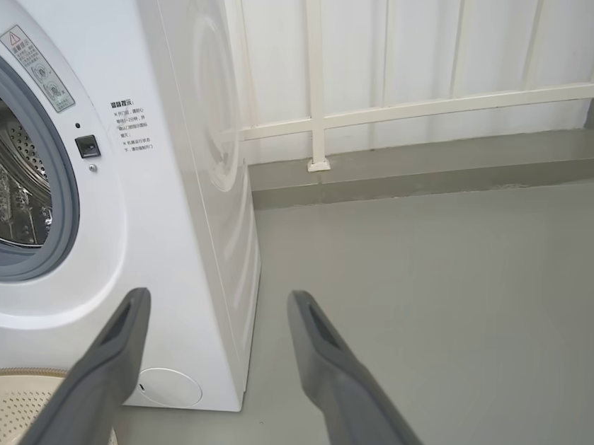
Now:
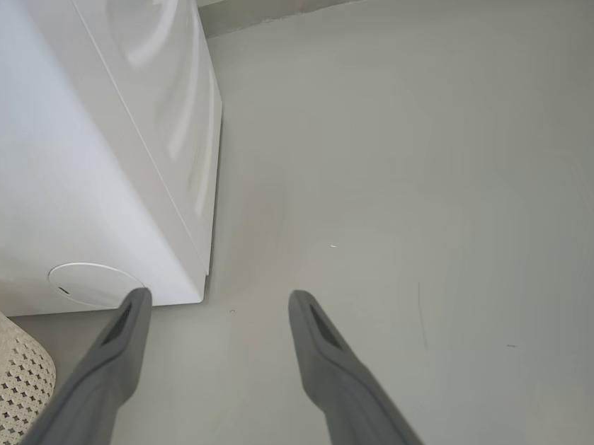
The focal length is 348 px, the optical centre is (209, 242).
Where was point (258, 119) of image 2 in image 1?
[287, 278]
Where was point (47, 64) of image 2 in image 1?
[199, 265]
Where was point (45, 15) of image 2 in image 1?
[203, 245]
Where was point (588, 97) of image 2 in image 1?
[528, 295]
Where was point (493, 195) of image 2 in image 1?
[456, 360]
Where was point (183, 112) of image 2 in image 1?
[241, 276]
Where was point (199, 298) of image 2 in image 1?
[238, 408]
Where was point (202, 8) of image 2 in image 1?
[251, 191]
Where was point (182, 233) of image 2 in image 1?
[234, 357]
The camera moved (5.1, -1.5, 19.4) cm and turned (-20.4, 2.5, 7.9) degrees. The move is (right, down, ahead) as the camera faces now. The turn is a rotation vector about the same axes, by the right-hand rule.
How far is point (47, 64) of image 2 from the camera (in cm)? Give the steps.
Same point in image 1: (199, 265)
Lens distortion: small
With the camera's turn undone = (199, 265) rotated by (20.4, -2.5, -7.9) degrees = (177, 141)
Shift in x = 177 - 47 = 130 px
Pixels from centre = 177 - 209 = -32 px
Depth = (focal length * move right - pixels from centre * move ahead) / shift = (348 * 5.1 - (-32) * 19.4) / 130 = (1774.8 - (-620.8)) / 130 = 2395.6 / 130 = 18.4 cm
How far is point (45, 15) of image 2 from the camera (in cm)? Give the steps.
Same point in image 1: (203, 245)
Lens distortion: small
With the camera's turn undone = (203, 245) rotated by (20.4, -2.5, -7.9) degrees = (178, 118)
Shift in x = 178 - 45 = 133 px
Pixels from centre = 178 - 209 = -31 px
Depth = (focal length * move right - pixels from centre * move ahead) / shift = (348 * 5.1 - (-31) * 19.4) / 133 = (1774.8 - (-601.4)) / 133 = 2376.2 / 133 = 17.9 cm
